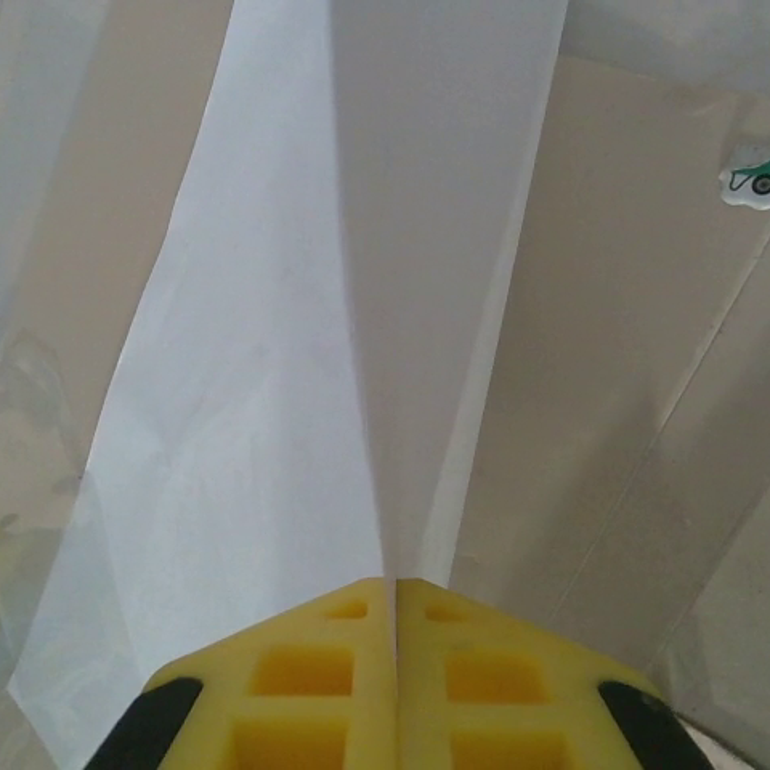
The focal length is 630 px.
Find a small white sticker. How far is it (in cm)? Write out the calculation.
Location: (757, 177)
Endpoints: (760, 209), (765, 147)
Apparent size = sqrt((765 - 760)**2 + (209 - 147)**2) = 62 px
True size ~ 1.1 cm
Depth = focal length * true size / apparent size = 630 * 1.1 / 62 = 11.2 cm
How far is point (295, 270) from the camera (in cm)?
16.9
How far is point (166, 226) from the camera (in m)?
0.205
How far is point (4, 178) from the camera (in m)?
0.268
